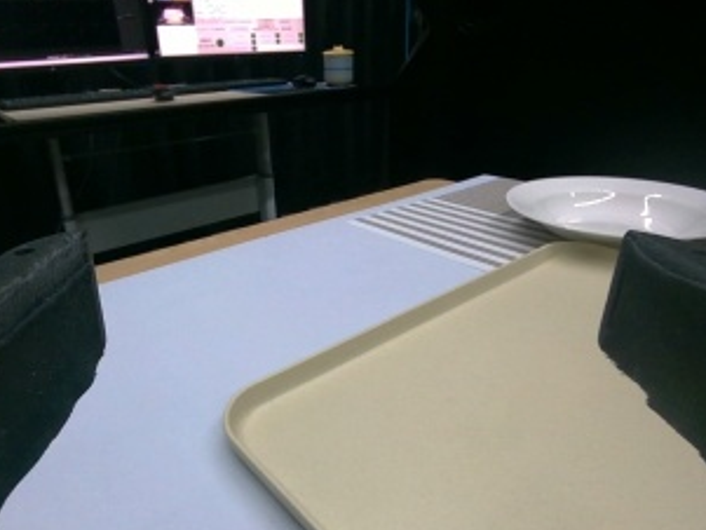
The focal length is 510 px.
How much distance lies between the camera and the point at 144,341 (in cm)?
36.0

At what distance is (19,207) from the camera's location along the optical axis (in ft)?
5.029

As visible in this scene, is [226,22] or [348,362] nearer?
[348,362]

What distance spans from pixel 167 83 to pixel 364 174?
0.893 meters

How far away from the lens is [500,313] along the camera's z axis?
1.279 ft

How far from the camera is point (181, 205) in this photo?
1.710m

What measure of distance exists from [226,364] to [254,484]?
0.350 ft

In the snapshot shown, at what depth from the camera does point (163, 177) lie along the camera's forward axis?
180.4 cm

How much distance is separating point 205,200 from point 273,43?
0.563 meters

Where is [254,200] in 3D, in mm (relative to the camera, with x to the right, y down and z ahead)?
(-357, -232, 1815)

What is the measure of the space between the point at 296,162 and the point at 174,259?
151.6 centimetres

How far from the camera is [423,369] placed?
32.3cm

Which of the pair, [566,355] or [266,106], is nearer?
[566,355]

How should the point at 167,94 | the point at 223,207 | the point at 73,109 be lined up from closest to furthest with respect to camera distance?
the point at 73,109
the point at 167,94
the point at 223,207

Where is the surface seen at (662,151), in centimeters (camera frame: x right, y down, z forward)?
(47.3, -17.5, 81.6)

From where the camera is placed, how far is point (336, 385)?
1.006 feet

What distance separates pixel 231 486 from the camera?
0.782ft

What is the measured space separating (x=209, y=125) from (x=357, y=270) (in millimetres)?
1553

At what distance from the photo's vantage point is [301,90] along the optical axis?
147.7 cm

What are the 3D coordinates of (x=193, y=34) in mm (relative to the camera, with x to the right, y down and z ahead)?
(-467, -675, 1452)

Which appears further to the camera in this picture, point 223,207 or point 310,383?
point 223,207

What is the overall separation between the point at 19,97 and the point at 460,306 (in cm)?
148.0

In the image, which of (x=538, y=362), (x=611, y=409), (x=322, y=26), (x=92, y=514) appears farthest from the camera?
(x=322, y=26)
